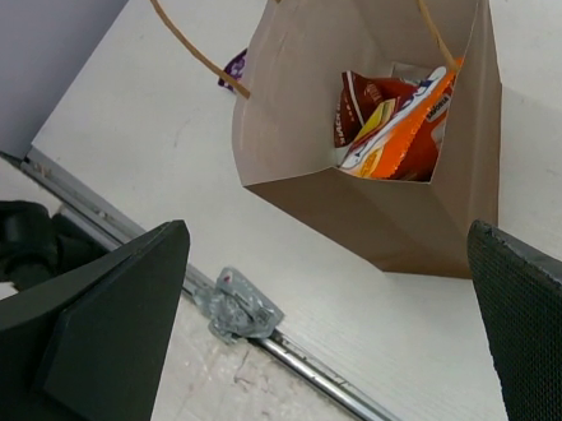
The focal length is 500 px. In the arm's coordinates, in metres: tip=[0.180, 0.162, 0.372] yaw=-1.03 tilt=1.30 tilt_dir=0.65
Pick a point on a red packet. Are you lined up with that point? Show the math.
Red packet: pixel (357, 101)
Where the gripper would land, going straight down: (473, 321)
Gap right in the picture ≈ -0.053 m
Gap up in the picture ≈ 0.155 m
Picture right, in the arm's axes = (cos(yaw), sin(yaw)) = (cos(-1.03), sin(-1.03)) = (0.515, -0.857)
Picture up, in the arm's axes = (-sin(yaw), cos(yaw)) = (0.857, 0.515)
Move = gap right × picture right + gap up × picture up = -0.053 × (0.515, -0.857) + 0.155 × (0.857, 0.515) = (0.106, 0.125) m
Target = tip + move = (0.180, 0.162) + (0.106, 0.125) = (0.286, 0.287) m
Length of the move = √(0.106² + 0.125²) = 0.164 m
Lined up (within 0.02 m)? 0.164 ≥ 0.02, so no
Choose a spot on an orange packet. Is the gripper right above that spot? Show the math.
Orange packet: pixel (402, 139)
Where the gripper would land, going straight down: (473, 321)
Gap right in the picture ≈ -0.004 m
Gap up in the picture ≈ 0.085 m
Picture right, in the arm's axes = (cos(yaw), sin(yaw)) = (cos(-1.03), sin(-1.03)) = (0.515, -0.857)
Picture up, in the arm's axes = (-sin(yaw), cos(yaw)) = (0.857, 0.515)
Move = gap right × picture right + gap up × picture up = -0.004 × (0.515, -0.857) + 0.085 × (0.857, 0.515) = (0.071, 0.047) m
Target = tip + move = (0.180, 0.162) + (0.071, 0.047) = (0.251, 0.209) m
Length of the move = √(0.071² + 0.047²) = 0.085 m
Lined up (within 0.02 m)? 0.085 ≥ 0.02, so no
